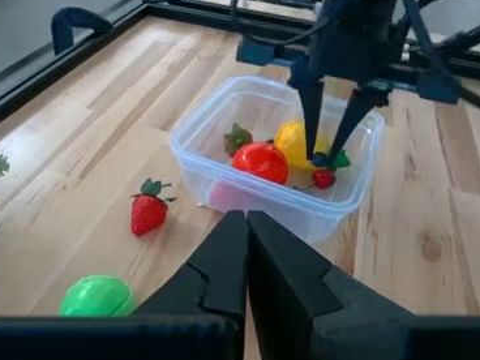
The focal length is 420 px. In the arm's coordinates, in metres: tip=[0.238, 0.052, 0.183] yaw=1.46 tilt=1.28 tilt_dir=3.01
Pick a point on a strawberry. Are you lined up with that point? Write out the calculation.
Strawberry: at (148, 209)
Going straight down, the gripper lands: below the image
Error right in the image ≈ -0.058 m
Error up in the image ≈ 0.190 m
Image right, in the arm's axes = (cos(yaw), sin(yaw)) = (cos(1.46), sin(1.46)) = (0.111, 0.994)
Image up, in the arm's axes = (-sin(yaw), cos(yaw)) = (-0.994, 0.111)
Move = error right × image right + error up × image up = -0.058 × (0.111, 0.994) + 0.190 × (-0.994, 0.111) = (-0.195, -0.037) m
Target = tip + move = (0.238, 0.052) + (-0.195, -0.037) = (0.043, 0.015) m
Length of the move = √((-0.195)² + (-0.037)²) = 0.198 m
Lined up (within 0.02 m)? 0.198 ≥ 0.02, so no
